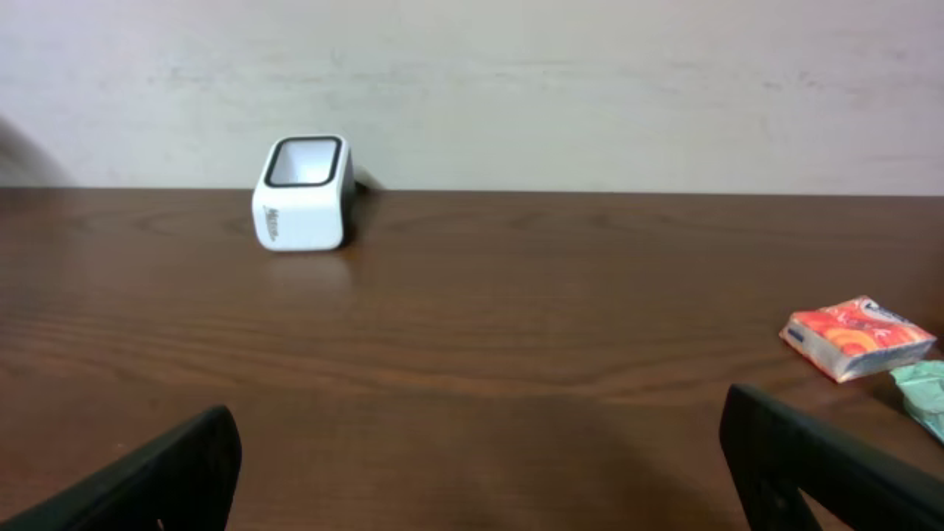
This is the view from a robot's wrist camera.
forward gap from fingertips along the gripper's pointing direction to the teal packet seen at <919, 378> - 15.6 cm
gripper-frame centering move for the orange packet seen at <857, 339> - right 25.8 cm and down 10.6 cm
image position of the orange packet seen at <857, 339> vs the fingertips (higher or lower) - higher
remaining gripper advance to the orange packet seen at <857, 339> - 19.6 cm
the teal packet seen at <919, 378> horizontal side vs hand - right
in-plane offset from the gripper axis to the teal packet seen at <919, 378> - right 26.4 cm and down 10.6 cm
